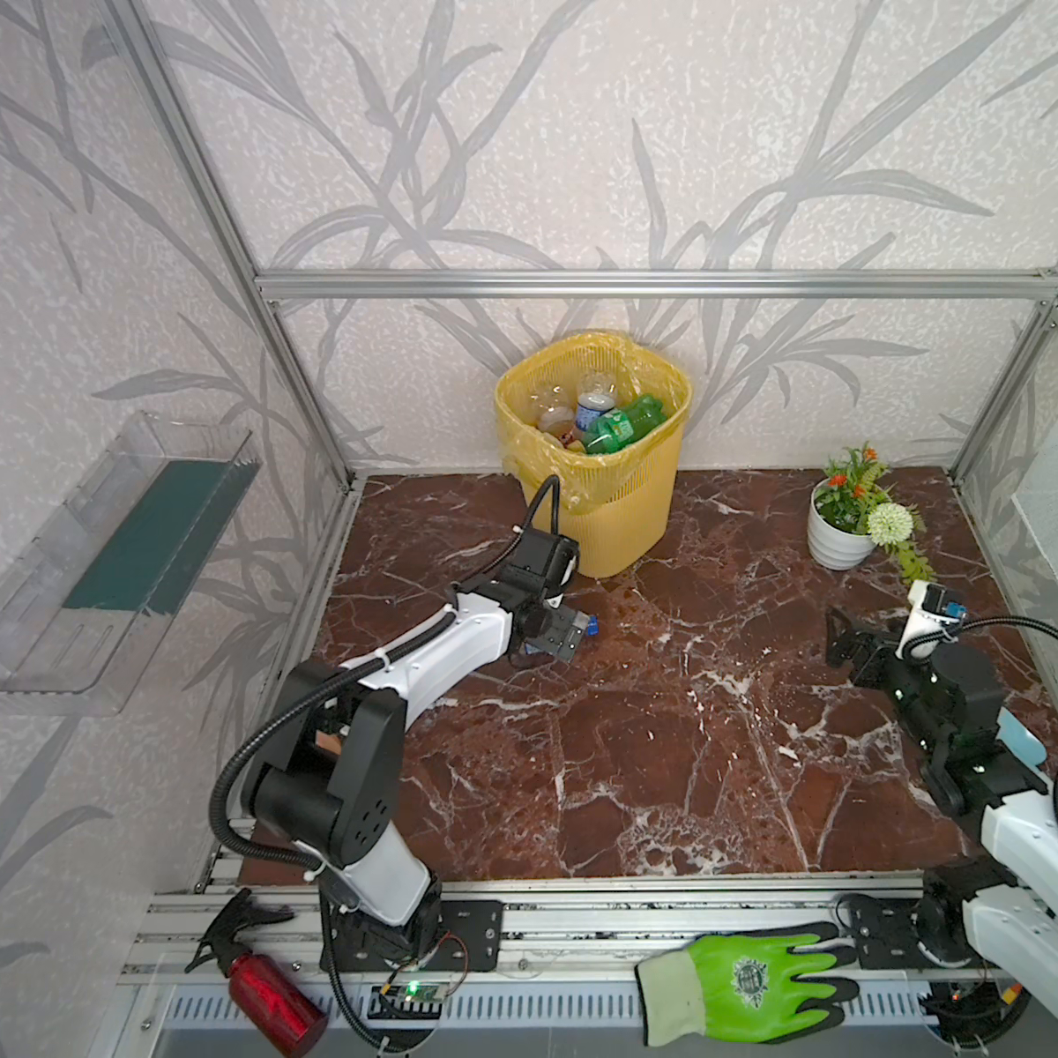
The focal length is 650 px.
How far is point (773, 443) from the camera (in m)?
1.227
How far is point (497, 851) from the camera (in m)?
0.813
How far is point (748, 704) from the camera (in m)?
0.941
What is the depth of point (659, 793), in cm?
86.0
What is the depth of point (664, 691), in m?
0.951
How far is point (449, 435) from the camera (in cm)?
120.6
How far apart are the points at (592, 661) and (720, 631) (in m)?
0.206
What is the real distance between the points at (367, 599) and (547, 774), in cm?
42.2
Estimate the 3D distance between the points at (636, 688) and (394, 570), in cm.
45.9
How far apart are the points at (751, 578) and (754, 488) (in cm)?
21.0
